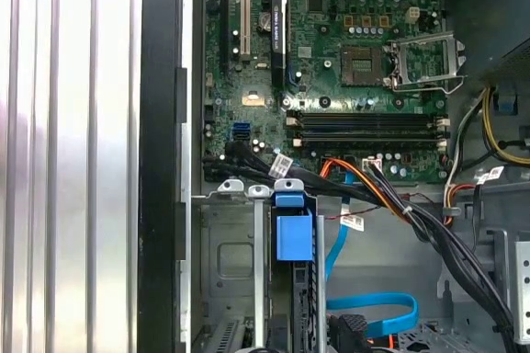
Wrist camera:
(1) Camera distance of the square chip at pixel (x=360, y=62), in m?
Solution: 0.369
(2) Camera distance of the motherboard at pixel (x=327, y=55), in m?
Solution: 0.368
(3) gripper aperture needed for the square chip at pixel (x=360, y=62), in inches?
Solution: 1.6
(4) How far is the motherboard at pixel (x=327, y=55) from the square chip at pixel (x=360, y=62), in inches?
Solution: 1.3
